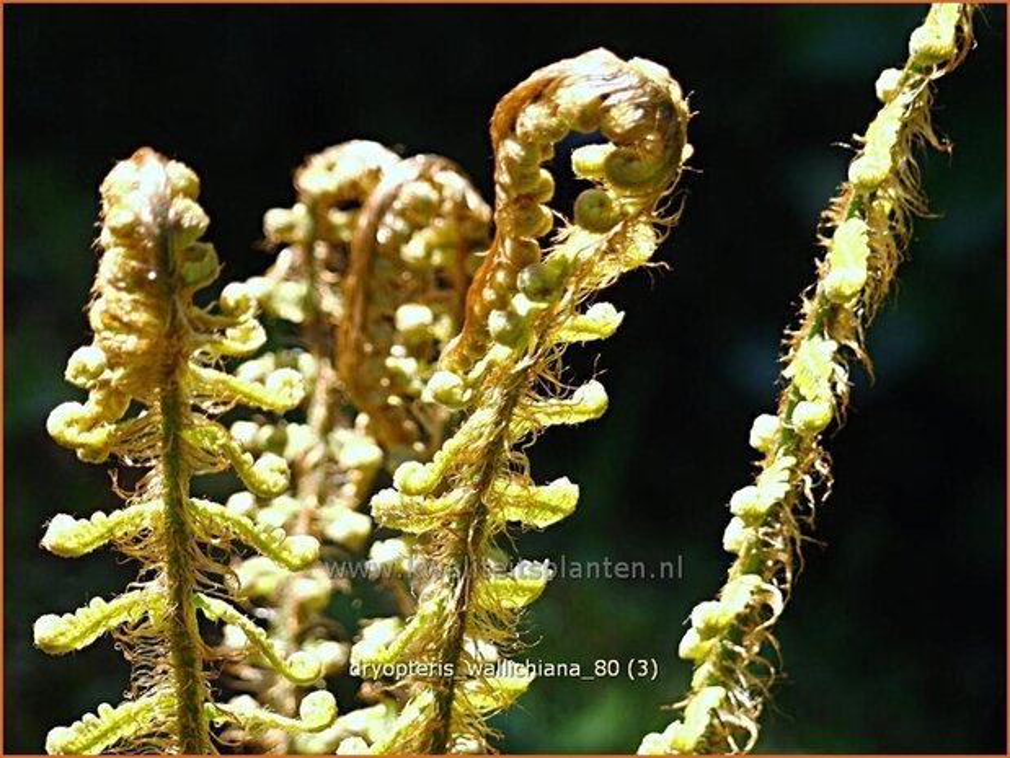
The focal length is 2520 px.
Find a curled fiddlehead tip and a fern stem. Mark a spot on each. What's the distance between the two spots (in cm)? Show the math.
Curled fiddlehead tip: pixel (172, 442), depth ≈ 38.2 cm
Fern stem: pixel (181, 579), depth ≈ 39.3 cm
Gap across the image ≈ 2.2 cm
Depth gap = 39.3 - 38.2 = 1.1 cm
Distance = √(gap across the image² + depth gap²) = √(2.2² + 1.1²) = 2.5 cm
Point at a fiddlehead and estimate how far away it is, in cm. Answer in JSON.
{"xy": [323, 429], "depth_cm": 53.8}
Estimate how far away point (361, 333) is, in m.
0.522
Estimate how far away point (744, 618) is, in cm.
39.3
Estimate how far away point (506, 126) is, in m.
0.367
